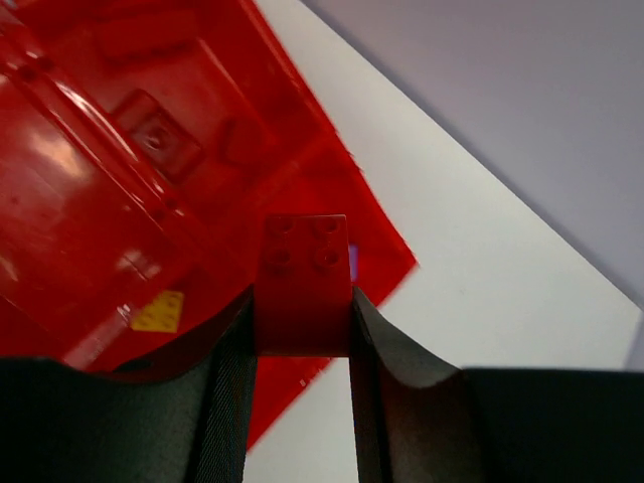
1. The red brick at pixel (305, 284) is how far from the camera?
It's 12.9 cm away.
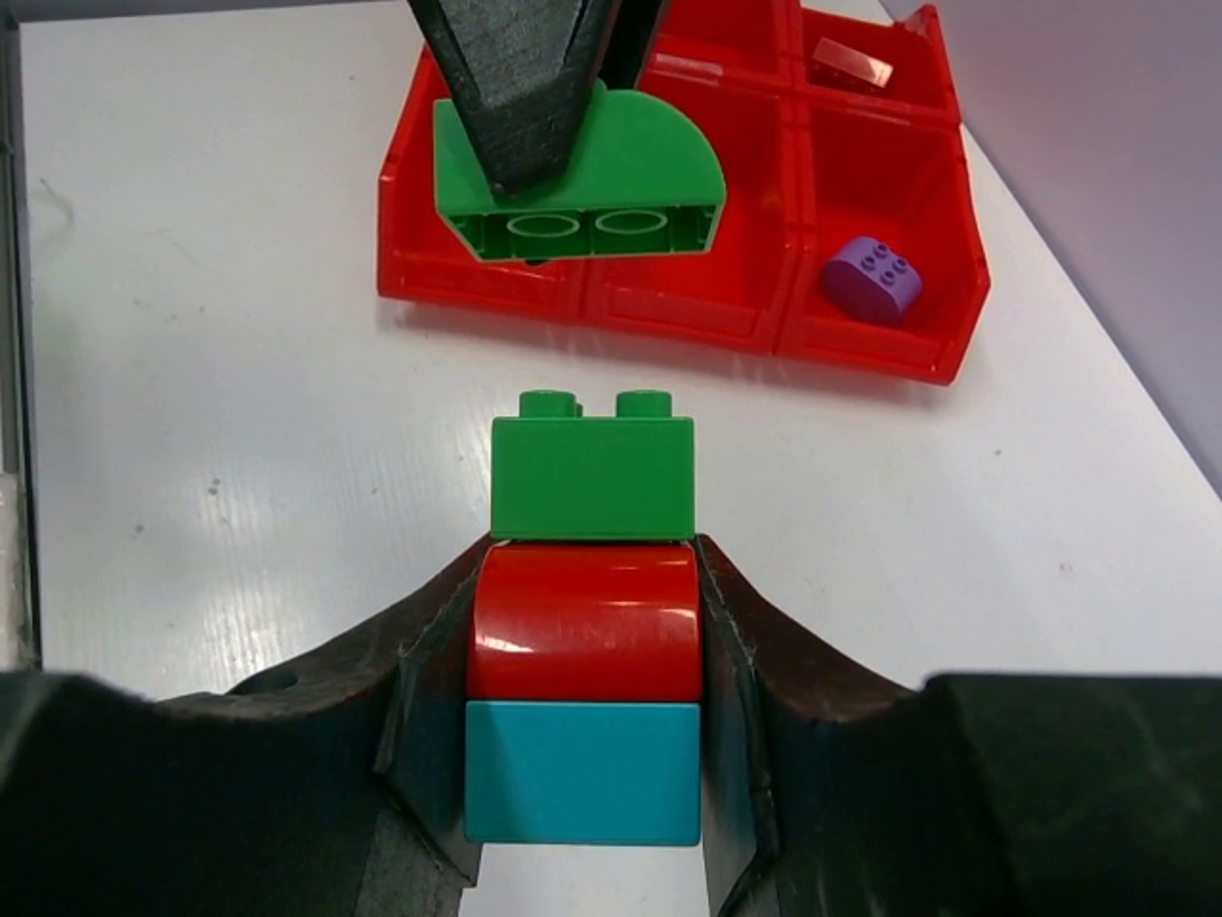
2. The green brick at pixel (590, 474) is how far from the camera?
It's 11.5 cm away.
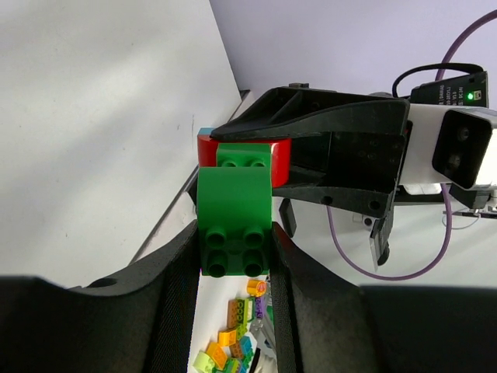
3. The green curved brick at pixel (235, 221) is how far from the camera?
It's 12.6 cm away.
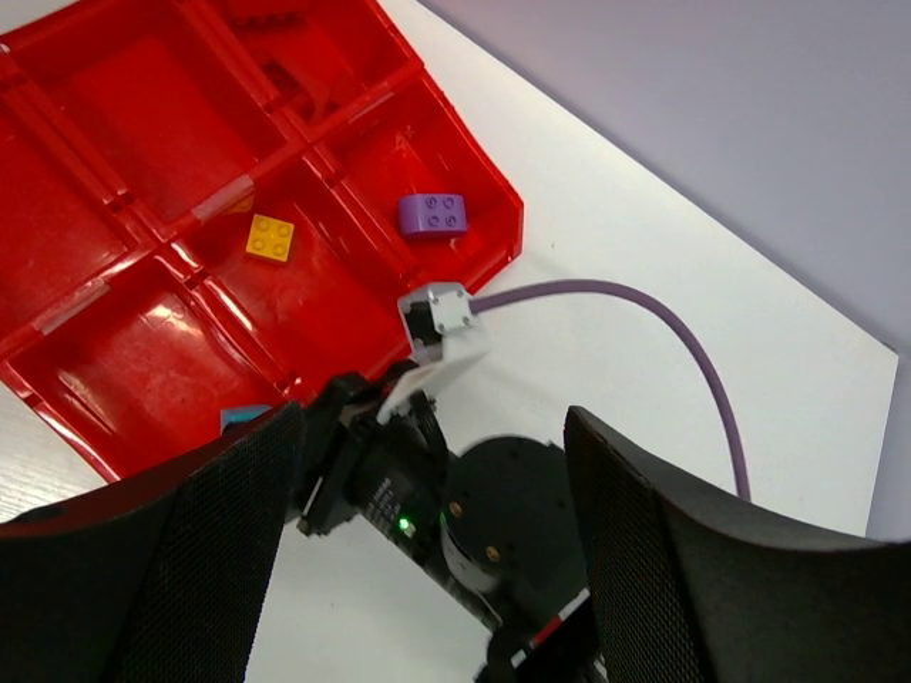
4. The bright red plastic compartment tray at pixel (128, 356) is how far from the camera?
It's 41.0 cm away.
